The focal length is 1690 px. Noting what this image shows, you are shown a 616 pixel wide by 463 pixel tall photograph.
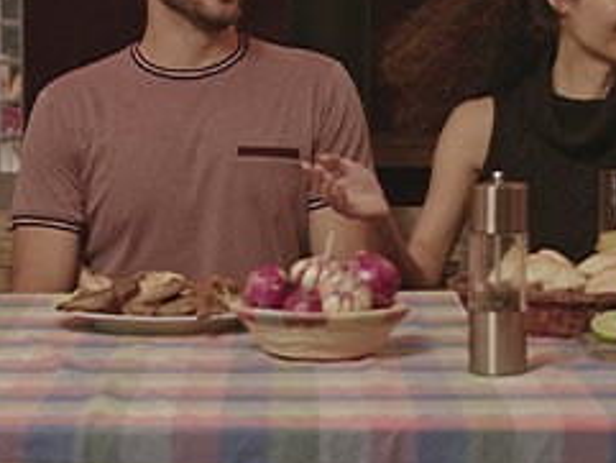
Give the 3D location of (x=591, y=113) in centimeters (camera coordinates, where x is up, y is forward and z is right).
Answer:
(20, 287, 47)

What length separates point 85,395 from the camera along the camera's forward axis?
1652 mm

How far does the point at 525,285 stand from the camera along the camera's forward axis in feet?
5.72

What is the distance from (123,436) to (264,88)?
1384mm

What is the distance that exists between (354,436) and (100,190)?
1345 mm

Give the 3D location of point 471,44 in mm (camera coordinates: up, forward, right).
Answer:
(329, 3008, 287)

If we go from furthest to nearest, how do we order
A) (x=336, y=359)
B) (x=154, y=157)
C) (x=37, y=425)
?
(x=154, y=157)
(x=336, y=359)
(x=37, y=425)

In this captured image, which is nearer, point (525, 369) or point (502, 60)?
point (525, 369)

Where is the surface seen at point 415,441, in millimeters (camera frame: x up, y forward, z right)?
(-189, 1532, 96)

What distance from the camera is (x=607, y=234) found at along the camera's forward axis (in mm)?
2202

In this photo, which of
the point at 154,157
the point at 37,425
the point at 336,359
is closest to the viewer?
the point at 37,425

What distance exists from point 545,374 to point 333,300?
0.78 ft

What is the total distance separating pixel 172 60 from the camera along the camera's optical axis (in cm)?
284

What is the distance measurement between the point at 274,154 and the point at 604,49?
0.57 m

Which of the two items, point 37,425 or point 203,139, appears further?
point 203,139

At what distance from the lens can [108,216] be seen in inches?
110

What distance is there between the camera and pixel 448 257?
289 cm

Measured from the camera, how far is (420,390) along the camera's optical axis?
167 cm

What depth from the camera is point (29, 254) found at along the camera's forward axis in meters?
2.75

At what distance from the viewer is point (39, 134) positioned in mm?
2799

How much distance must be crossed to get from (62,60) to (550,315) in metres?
3.48

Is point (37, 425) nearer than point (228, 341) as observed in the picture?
Yes

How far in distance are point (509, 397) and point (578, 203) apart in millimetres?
1252
